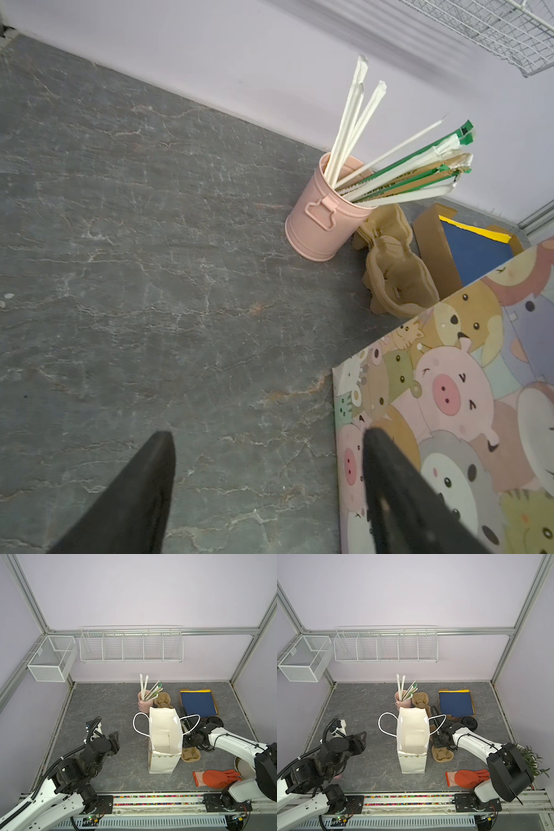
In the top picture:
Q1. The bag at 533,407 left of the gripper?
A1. no

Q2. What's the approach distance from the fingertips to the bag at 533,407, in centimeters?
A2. 7 centimeters

